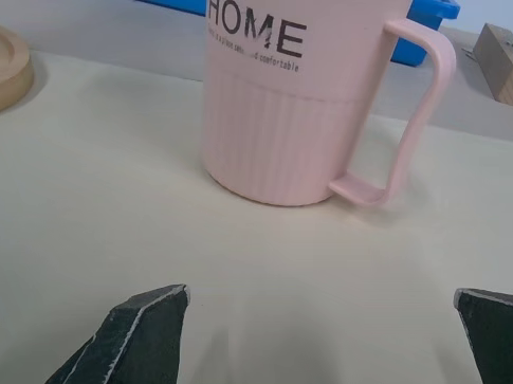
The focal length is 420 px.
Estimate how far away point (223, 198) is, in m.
0.191
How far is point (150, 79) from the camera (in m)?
0.259
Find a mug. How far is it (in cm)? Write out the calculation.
Position in the image: (291, 101)
Endpoints: (204, 103), (437, 103)
Size in pixels = 437 - 204 = 233 px
Actual size ≈ 9.5 cm
Depth = focal length * actual size / size in pixels = 420 * 9.5 / 233 = 17.1 cm
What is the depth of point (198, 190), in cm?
19.1
